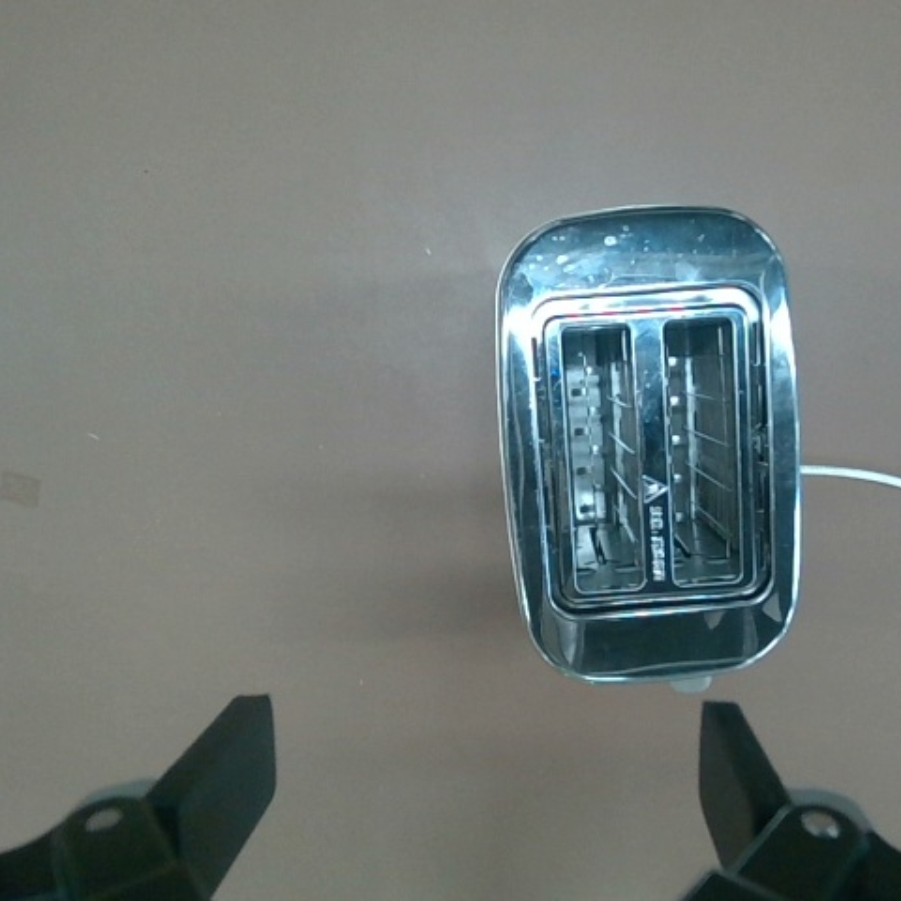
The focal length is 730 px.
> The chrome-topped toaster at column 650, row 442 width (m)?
About 0.155 m, judging by the image.
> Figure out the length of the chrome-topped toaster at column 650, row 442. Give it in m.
Somewhere around 0.249 m.
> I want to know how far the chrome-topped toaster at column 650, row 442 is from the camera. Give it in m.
It's about 0.375 m away.
